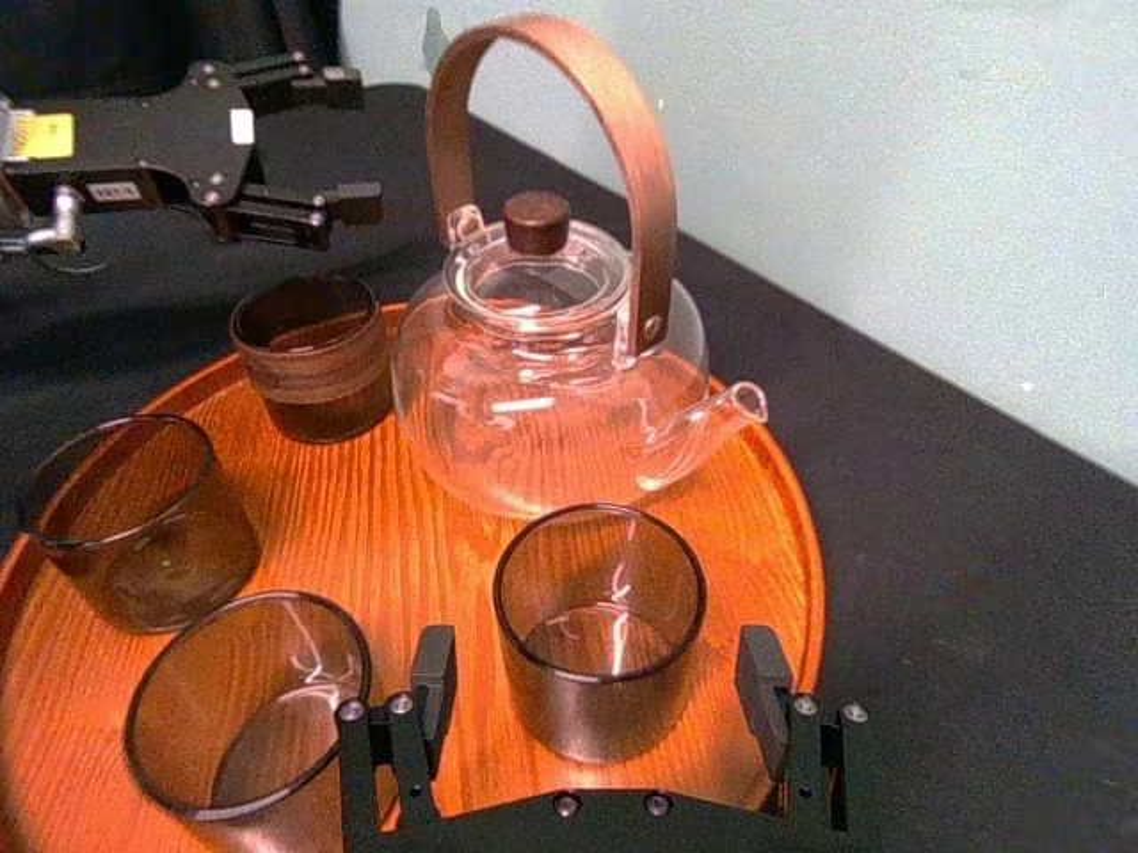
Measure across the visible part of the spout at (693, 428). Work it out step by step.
Actual span ≈ 1.9 cm
Endpoints: (682, 411), (710, 454)
Span in pixels = sqrt((710 - 682)^2 + (454 - 411)^2) = 51 px
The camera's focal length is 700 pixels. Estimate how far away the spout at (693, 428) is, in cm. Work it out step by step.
Distance from the camera = focal length * actual span / span in pixels = 700 * 1.9 / 51 = 26.1 cm
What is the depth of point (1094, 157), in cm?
29.1
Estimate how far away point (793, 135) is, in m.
0.406
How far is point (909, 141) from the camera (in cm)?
35.2
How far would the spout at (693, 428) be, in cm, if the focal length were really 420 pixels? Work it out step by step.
Distance from the camera = focal length * actual span / span in pixels = 420 * 1.9 / 51 = 15.6 cm
